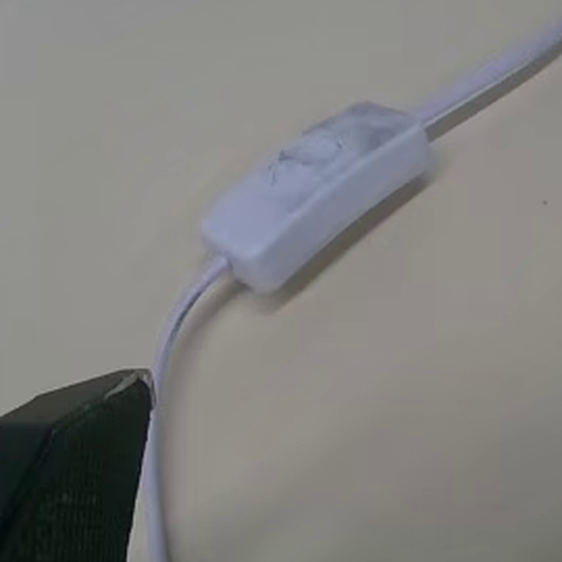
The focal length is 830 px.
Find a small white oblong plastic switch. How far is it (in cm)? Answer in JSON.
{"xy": [288, 211], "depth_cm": 18.8}
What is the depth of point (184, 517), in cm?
16.9
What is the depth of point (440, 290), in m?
0.196
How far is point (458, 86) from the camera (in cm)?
23.2
